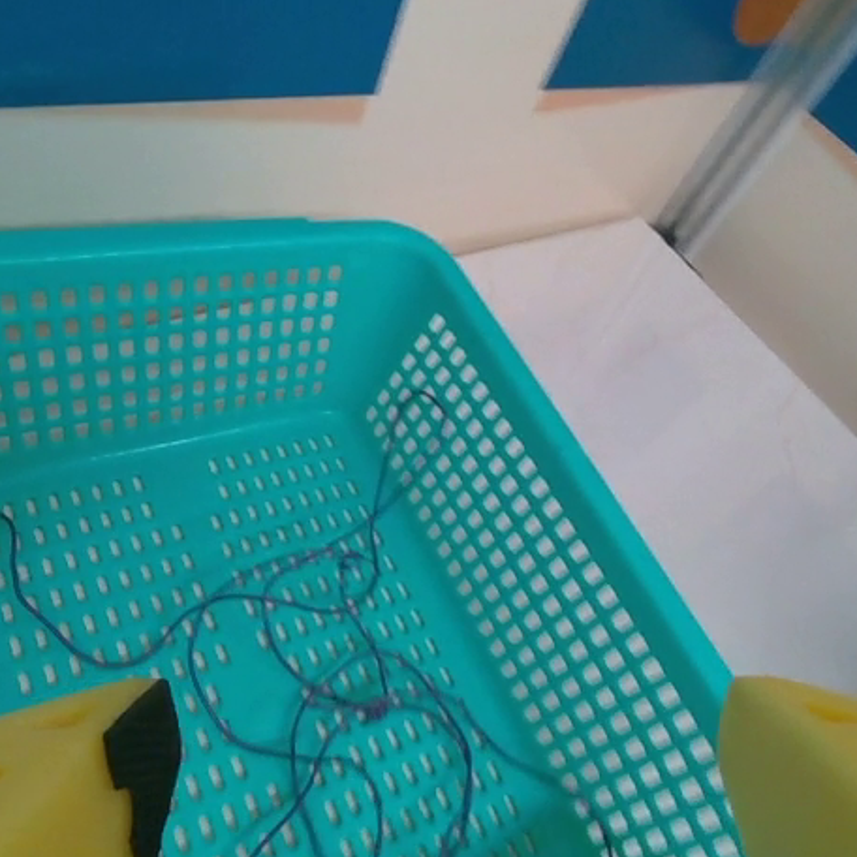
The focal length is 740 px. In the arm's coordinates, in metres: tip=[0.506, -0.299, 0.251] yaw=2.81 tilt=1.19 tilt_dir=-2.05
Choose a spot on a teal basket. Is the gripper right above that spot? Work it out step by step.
Teal basket: pixel (576, 461)
Where the gripper would land: below the image
Error right in the image ~ 0.098 m
Error up in the image ~ 0.157 m
Image right, in the arm's axes = (cos(yaw), sin(yaw)) = (cos(2.81), sin(2.81)) = (-0.946, 0.326)
Image up, in the arm's axes = (-sin(yaw), cos(yaw)) = (-0.326, -0.946)
Move = error right * image right + error up * image up = 0.098 * (-0.946, 0.326) + 0.157 * (-0.326, -0.946) = (-0.144, -0.117) m
New position = tip + move = (0.506, -0.299) + (-0.144, -0.117) = (0.362, -0.416) m
Distance to move = sqrt((-0.144)**2 + (-0.117)**2) = 0.186 m
Lined up (within 0.02 m)? 0.186 >= 0.02, so no
